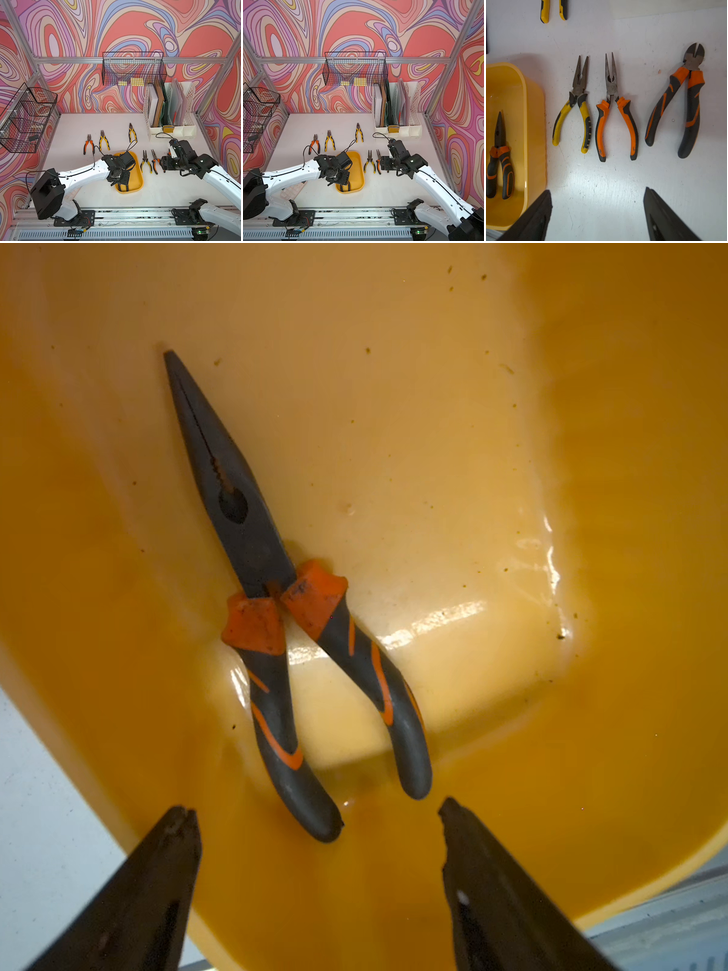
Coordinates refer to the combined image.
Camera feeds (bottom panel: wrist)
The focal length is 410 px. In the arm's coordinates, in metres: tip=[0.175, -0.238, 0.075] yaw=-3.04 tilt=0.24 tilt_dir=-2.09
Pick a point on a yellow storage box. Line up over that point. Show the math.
Yellow storage box: at (663, 595)
Going straight down, the gripper lands at: (293, 709)
Gap right in the image ≈ 0.107 m
Gap up in the image ≈ 0.042 m
Image right, in the arm's axes = (cos(yaw), sin(yaw)) = (cos(-3.04), sin(-3.04)) = (-0.995, -0.101)
Image up, in the arm's axes = (-sin(yaw), cos(yaw)) = (0.101, -0.995)
Move = gap right × image right + gap up × image up = 0.107 × (-0.995, -0.101) + 0.042 × (0.101, -0.995) = (-0.102, -0.053) m
New position = tip + move = (0.175, -0.238) + (-0.102, -0.053) = (0.073, -0.291) m
Length of the move = √((-0.102)² + (-0.053)²) = 0.115 m
Lined up to begin with (within 0.02 m)? 0.115 ≥ 0.02, so no
